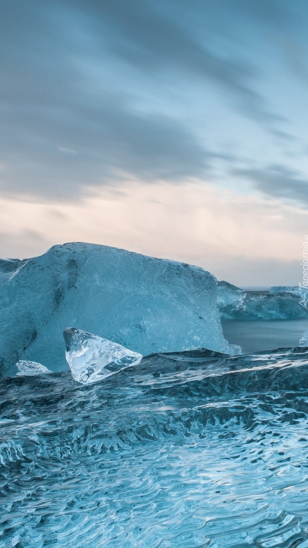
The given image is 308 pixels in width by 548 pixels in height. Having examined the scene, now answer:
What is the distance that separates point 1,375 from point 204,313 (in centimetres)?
247

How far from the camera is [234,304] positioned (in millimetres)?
14470

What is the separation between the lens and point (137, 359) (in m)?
3.27

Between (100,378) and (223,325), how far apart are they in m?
10.8

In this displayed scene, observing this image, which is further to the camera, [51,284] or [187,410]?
[51,284]

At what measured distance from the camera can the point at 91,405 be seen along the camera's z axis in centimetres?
239

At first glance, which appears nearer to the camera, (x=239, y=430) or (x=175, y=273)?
(x=239, y=430)

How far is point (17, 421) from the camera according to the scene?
88.0 inches

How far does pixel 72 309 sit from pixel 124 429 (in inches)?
126

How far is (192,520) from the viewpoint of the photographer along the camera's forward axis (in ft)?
4.02

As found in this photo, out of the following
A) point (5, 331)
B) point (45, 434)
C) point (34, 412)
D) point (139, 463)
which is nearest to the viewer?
point (139, 463)

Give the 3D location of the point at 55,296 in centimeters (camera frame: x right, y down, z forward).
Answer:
(-115, 27, 510)

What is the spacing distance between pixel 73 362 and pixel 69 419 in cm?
104

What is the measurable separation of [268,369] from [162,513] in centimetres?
149

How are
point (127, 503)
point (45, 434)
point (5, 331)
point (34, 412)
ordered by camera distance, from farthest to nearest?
point (5, 331) > point (34, 412) > point (45, 434) > point (127, 503)

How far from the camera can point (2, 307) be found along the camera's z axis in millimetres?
5109

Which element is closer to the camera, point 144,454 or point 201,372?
point 144,454

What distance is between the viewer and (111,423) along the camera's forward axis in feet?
6.70

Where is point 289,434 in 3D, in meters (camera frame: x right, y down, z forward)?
(0.55, 0.65, 1.77)

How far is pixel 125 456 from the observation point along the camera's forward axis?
174cm

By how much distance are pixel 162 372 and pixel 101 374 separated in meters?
0.45

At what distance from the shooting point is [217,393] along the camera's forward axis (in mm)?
2385

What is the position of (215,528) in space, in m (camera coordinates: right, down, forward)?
(0.17, 0.69, 1.18)
